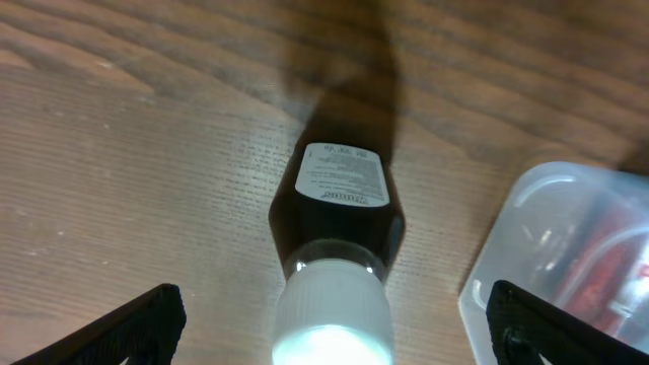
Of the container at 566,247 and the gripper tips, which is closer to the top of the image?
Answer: the container at 566,247
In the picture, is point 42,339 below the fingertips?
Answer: yes
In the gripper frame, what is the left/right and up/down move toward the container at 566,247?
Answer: 13.9 cm right and 4.4 cm down
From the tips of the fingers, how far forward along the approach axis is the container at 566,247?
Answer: around 8.3 cm
